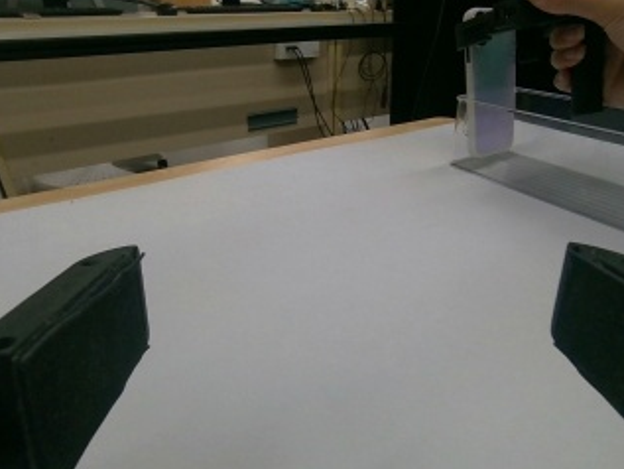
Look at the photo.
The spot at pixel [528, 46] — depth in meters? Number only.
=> 0.47
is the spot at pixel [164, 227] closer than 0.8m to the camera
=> yes
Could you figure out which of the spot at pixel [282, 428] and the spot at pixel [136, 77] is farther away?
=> spot at pixel [136, 77]
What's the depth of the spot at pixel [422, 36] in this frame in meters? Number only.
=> 1.37
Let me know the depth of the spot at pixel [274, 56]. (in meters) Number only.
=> 1.53
